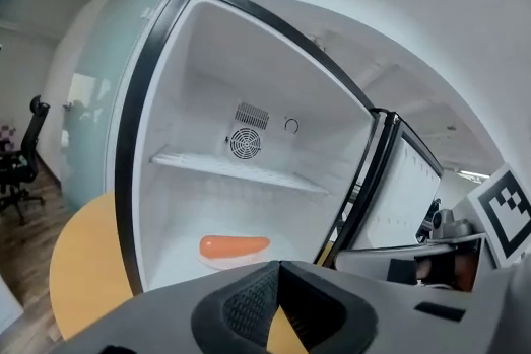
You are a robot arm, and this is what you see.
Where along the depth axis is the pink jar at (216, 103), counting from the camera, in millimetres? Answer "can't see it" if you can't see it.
can't see it
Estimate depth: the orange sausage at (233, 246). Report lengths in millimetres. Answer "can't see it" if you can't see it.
320 mm
